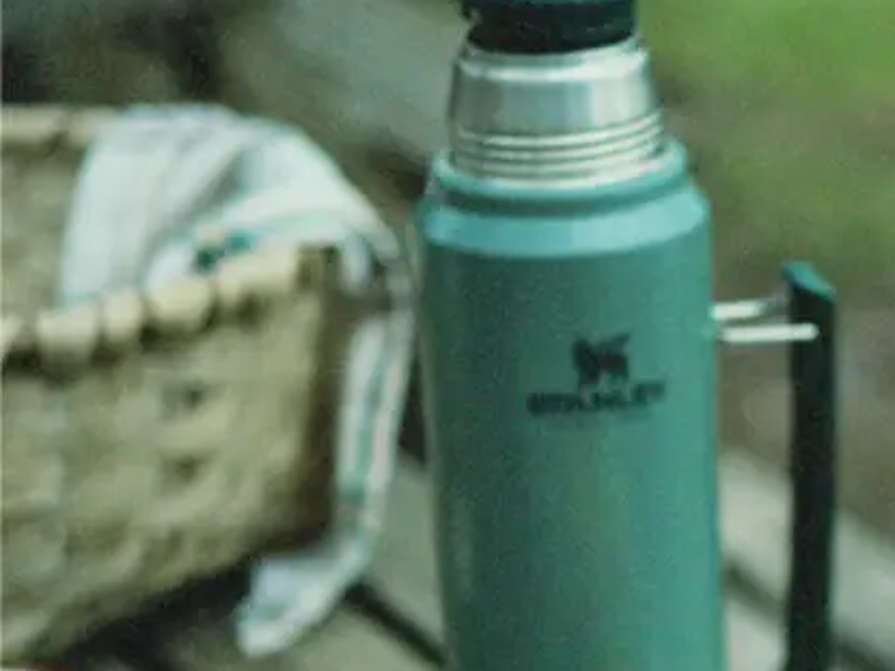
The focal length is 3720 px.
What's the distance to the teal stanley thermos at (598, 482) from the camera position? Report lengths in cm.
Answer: 124.3 cm.
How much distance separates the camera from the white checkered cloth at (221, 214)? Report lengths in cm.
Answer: 154.0 cm.
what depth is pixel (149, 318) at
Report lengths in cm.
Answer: 143.6 cm.
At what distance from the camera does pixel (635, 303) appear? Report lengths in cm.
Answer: 122.2 cm.
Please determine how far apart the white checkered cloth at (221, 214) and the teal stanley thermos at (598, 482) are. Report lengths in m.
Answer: 0.378 m.
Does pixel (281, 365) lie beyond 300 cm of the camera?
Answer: No.
